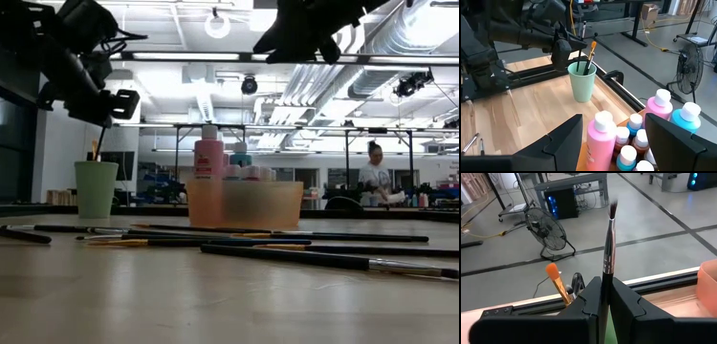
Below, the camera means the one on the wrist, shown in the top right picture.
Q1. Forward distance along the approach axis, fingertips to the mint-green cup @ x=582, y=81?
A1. I'd say 34.0 cm.

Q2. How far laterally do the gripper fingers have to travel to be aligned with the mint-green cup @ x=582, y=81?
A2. Looks like 6.5 cm left.

